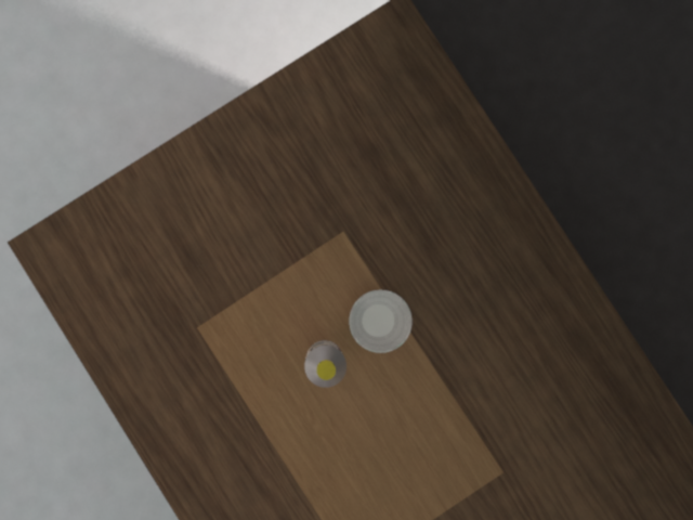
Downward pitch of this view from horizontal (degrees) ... 83
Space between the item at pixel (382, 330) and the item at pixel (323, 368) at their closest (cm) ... 3.3
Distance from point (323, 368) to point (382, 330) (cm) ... 19.2
